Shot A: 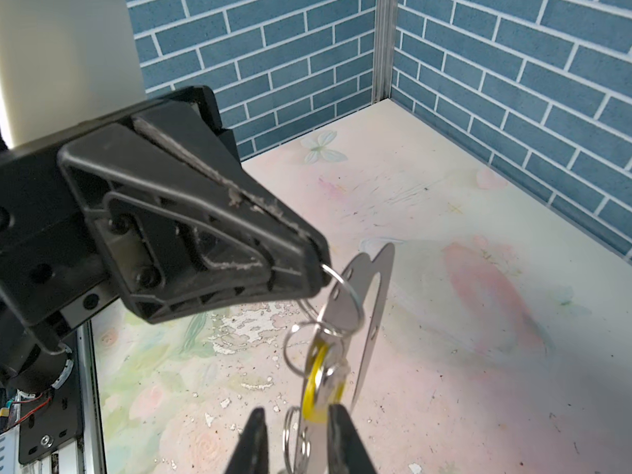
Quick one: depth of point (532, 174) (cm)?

62.2 centimetres or so.

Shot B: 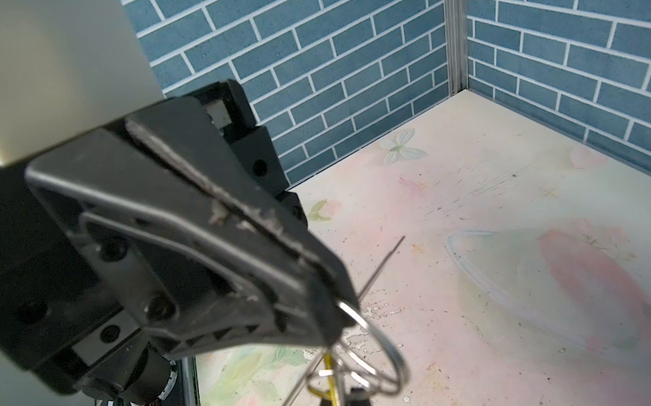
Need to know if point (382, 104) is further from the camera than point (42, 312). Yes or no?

Yes

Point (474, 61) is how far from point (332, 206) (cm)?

Close to 45.2 centimetres.

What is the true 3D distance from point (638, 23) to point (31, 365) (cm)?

They're about 64.5 centimetres apart.

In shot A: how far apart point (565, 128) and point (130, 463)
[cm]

Straight line: 71.8 centimetres.

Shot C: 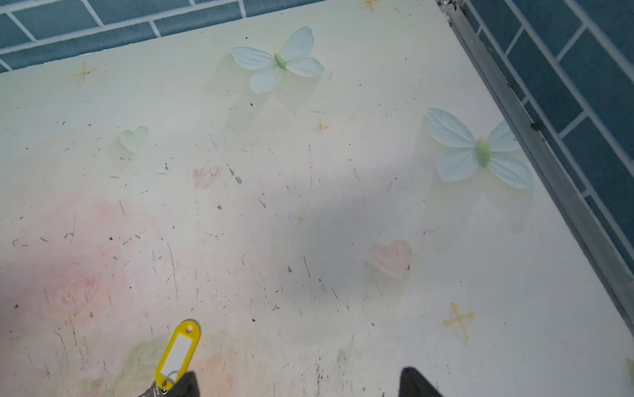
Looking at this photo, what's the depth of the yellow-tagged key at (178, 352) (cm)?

Its depth is about 20.3 centimetres.

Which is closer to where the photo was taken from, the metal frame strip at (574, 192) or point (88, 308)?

Pretty sure it's point (88, 308).

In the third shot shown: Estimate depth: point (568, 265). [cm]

Point (568, 265) sits about 24.0 centimetres away.

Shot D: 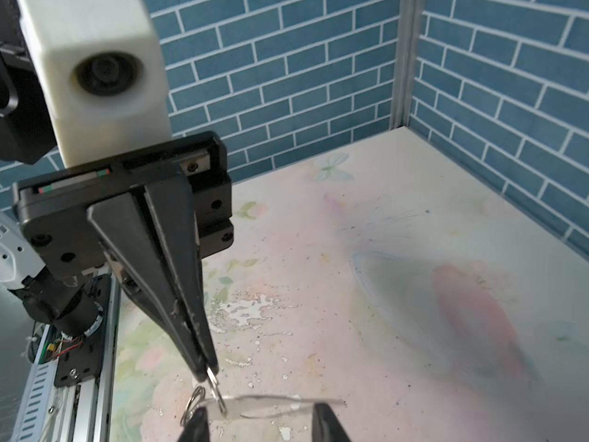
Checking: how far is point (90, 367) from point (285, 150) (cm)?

Straight line: 60.0 centimetres.

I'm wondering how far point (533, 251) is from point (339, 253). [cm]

Best guess: 28.5 centimetres.

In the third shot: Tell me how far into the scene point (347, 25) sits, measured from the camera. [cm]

Roughly 37.9 centimetres from the viewpoint.

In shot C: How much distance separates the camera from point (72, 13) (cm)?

That's 35.5 centimetres.

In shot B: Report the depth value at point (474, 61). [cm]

It's roughly 73.5 centimetres from the lens.

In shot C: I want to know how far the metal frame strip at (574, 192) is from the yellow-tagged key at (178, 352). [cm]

Somewhere around 42.5 centimetres.

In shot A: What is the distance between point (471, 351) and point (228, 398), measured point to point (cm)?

My estimate is 30.5 centimetres.

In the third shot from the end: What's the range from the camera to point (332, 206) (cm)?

Depth: 63.4 centimetres.

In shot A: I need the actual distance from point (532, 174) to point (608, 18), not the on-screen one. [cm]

Looks like 23.6 centimetres.

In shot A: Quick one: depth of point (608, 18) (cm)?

Roughly 43.8 centimetres from the viewpoint.

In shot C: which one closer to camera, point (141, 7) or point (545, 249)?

The nearer one is point (545, 249).

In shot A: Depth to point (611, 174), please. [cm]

The depth is 51.4 centimetres.

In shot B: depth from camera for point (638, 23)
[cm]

Roughly 42.2 centimetres from the viewpoint.

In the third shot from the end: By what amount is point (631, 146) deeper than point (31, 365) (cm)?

Close to 40.9 centimetres.

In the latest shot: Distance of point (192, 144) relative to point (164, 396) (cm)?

Straight line: 39.8 centimetres.

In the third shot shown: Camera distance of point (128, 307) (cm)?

Depth: 22.0 centimetres.

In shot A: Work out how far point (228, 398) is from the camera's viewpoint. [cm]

43.4 centimetres.

